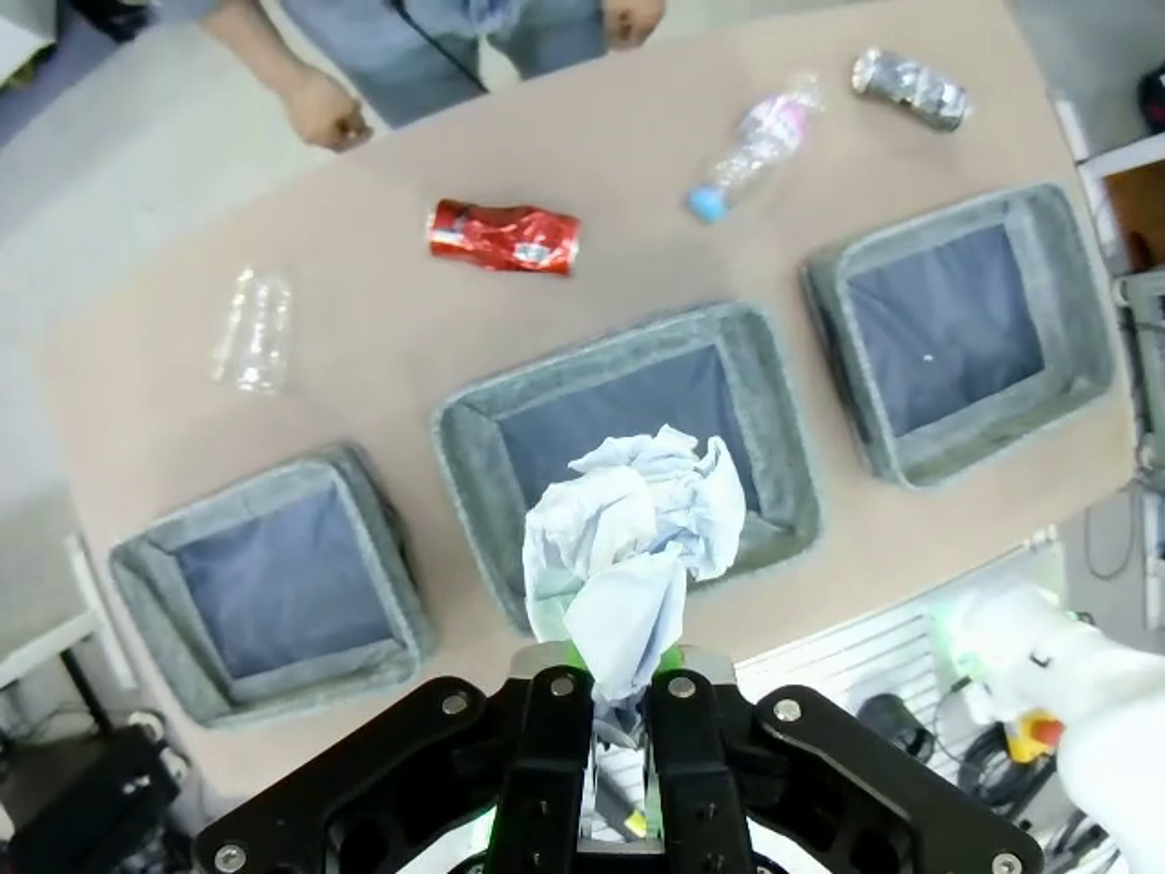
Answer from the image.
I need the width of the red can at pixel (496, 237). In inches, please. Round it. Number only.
2
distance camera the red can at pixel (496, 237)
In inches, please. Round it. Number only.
21
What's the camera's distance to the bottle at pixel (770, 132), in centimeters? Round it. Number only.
50
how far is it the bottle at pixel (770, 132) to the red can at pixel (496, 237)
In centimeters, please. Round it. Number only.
25
